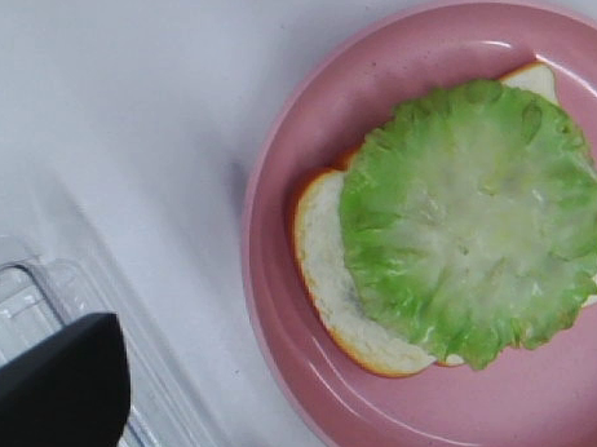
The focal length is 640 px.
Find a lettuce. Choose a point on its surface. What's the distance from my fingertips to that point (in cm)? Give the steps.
Where the fingertips would meet: pixel (383, 353), depth ≈ 12.1 cm
Lettuce: pixel (477, 213), depth ≈ 26.0 cm
Forward = object depth - fingertip depth = 26.0 - 12.1 = 13.9 cm
Right of the fingertips ≈ 3.8 cm
Down from the fingertips ≈ -2.0 cm
Total distance = √(forward² + right² + down²) = √(13.9² + 3.8² + (-2.0)²) = 14.5 cm
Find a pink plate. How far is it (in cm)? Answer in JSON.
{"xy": [525, 430], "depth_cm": 28.9}
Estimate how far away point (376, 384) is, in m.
0.281
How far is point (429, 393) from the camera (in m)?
0.285
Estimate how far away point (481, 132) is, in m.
0.262
